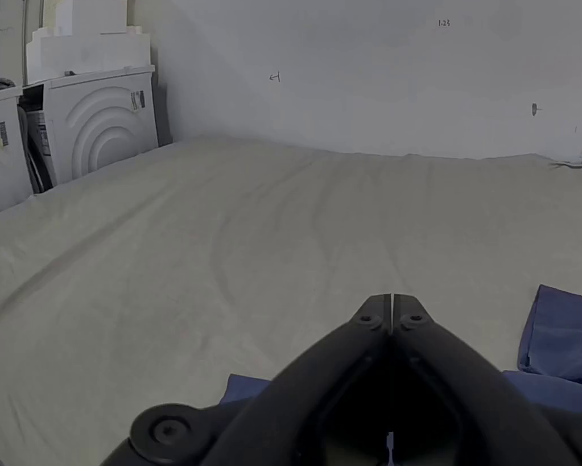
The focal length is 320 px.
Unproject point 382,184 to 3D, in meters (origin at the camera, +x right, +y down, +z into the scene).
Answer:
(0.224, -0.120, 0.771)

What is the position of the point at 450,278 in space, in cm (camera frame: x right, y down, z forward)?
(22.3, 7.4, 42.5)

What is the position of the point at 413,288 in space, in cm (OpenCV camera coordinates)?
(16.3, 8.2, 42.2)

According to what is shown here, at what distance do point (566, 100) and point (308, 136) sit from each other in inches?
38.70

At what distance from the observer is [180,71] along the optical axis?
1363 millimetres

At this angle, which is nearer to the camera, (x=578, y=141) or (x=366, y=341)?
(x=366, y=341)

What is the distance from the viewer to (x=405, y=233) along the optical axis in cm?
55.0

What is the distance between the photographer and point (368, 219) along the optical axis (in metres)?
0.608

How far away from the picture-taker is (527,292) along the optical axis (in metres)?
0.361

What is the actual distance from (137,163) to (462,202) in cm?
103.1

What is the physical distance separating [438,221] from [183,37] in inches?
53.94

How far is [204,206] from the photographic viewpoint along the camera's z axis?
2.363ft

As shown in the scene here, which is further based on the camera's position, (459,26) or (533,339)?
(459,26)

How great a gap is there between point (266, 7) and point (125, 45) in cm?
65.3

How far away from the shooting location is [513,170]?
76.6 centimetres

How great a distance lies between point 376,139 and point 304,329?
89.1 centimetres

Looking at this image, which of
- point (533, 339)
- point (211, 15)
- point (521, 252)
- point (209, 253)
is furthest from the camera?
point (211, 15)

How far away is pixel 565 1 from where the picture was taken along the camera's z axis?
568 mm

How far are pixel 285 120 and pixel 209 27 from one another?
55.6 centimetres

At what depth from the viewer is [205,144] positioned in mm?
1246

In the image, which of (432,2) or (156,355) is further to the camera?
(432,2)

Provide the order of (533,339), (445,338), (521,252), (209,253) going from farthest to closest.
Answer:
1. (209,253)
2. (521,252)
3. (533,339)
4. (445,338)

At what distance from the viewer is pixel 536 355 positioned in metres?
0.274
